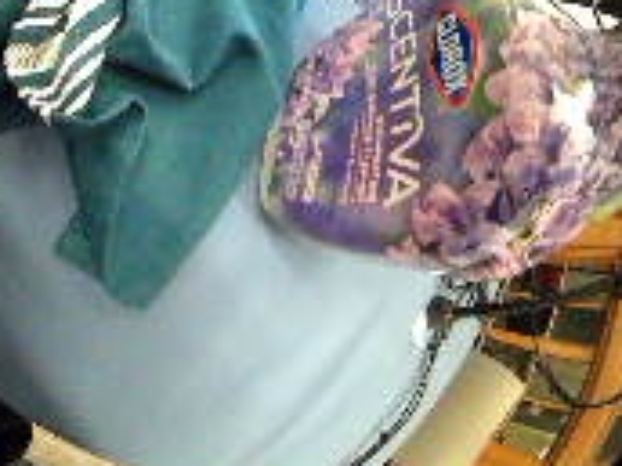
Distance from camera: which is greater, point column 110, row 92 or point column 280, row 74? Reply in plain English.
Point column 280, row 74 is more distant.
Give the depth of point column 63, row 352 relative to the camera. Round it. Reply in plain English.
Approximately 9 cm.
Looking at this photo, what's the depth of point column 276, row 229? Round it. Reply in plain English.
Maybe 15 cm.
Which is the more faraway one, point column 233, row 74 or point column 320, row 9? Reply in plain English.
It's point column 320, row 9.
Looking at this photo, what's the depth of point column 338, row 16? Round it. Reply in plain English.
Roughly 16 cm from the viewpoint.
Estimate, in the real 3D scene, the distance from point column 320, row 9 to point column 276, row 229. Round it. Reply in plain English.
It's about 15 cm.
